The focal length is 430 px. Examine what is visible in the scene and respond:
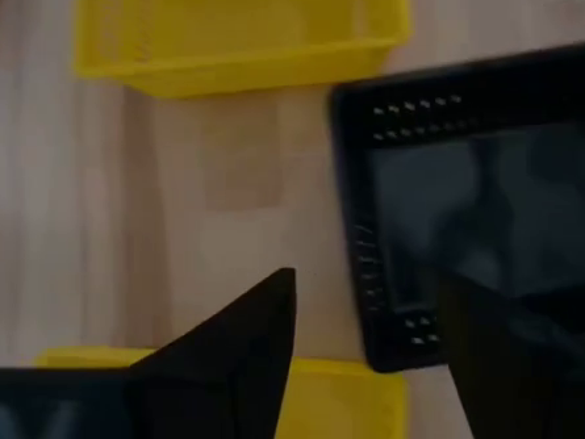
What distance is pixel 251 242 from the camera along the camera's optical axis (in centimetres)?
24.3

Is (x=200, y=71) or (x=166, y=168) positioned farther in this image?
(x=166, y=168)

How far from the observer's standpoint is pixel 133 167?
10.40 inches

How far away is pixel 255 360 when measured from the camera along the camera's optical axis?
0.224ft

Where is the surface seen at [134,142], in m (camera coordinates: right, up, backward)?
(-0.094, 0.046, -0.267)

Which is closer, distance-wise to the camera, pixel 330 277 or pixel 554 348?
pixel 554 348

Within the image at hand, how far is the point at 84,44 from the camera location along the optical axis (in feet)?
0.706

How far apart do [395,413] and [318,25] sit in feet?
0.725

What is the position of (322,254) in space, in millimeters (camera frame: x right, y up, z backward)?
(17, -19, -235)

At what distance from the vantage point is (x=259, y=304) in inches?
3.26

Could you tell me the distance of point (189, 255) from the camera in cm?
24.9

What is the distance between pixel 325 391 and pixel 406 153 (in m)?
0.135

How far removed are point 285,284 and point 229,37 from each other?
0.210 meters

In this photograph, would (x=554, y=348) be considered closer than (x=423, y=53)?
Yes

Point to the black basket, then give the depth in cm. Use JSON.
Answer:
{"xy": [543, 214], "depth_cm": 21.4}

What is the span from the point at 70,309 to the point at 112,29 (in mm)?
158

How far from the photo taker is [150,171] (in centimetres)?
26.2

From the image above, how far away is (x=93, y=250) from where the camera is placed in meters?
0.260
